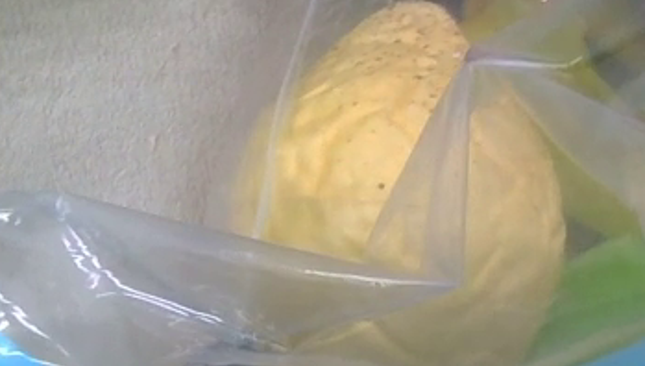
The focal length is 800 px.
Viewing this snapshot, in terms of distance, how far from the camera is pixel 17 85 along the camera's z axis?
19.8 centimetres

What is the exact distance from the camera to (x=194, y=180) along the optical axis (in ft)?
0.67

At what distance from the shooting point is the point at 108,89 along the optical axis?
0.668 ft

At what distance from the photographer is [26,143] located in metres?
0.20

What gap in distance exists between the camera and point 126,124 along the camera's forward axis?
20.2 centimetres

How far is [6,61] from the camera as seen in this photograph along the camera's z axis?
199mm

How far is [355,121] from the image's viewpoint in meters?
0.16

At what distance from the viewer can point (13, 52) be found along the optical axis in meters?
0.20

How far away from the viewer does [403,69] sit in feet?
0.55
